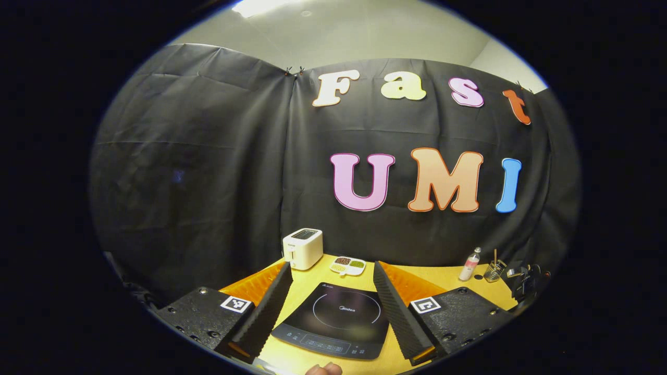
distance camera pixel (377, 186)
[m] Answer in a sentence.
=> Pixel (377, 186) lies at roughly 0.727 m from the camera.
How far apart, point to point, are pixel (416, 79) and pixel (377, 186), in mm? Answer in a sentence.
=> A straight line from pixel (416, 79) to pixel (377, 186) would be 692 mm long.
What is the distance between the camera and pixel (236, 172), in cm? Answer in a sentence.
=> Looking through the camera, pixel (236, 172) is about 69.4 cm away.
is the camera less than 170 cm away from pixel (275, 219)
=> Yes.
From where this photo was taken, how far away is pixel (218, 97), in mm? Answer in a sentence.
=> Seen from the camera, pixel (218, 97) lies at a depth of 550 mm.
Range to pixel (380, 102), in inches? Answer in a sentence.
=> Pixel (380, 102) lies at roughly 27.8 in from the camera.
